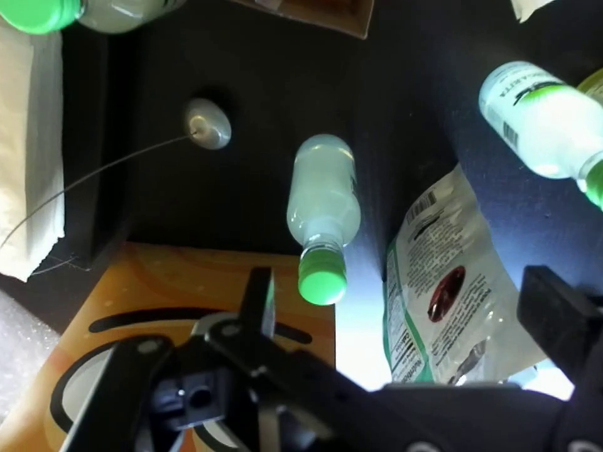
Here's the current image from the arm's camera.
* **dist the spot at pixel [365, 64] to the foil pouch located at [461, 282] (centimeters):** 17
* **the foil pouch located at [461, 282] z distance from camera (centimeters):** 27
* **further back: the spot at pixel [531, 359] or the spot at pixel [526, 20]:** spot at pixel [526, 20]
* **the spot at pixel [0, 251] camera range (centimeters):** 33
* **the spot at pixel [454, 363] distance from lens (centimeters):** 25
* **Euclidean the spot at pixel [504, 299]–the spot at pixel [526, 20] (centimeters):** 21
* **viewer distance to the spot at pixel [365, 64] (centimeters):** 34
